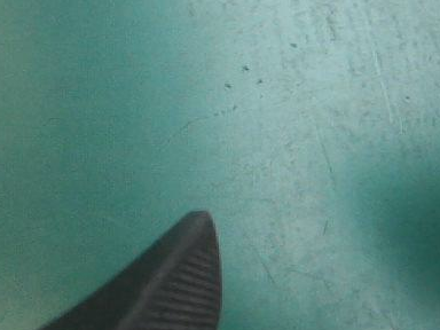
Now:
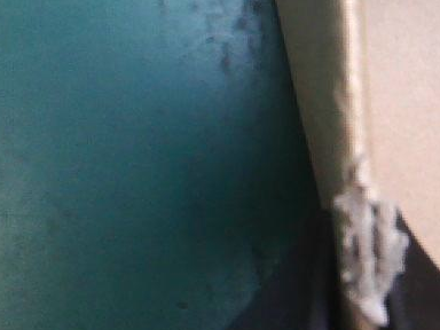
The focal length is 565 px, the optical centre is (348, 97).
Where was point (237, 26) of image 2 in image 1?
out of view
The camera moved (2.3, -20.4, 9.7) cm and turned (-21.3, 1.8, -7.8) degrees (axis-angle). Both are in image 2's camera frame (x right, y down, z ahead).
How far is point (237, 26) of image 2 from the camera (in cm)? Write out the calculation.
Match in image 1: out of view, so can't triangulate
Depth ≈ 18.2 cm
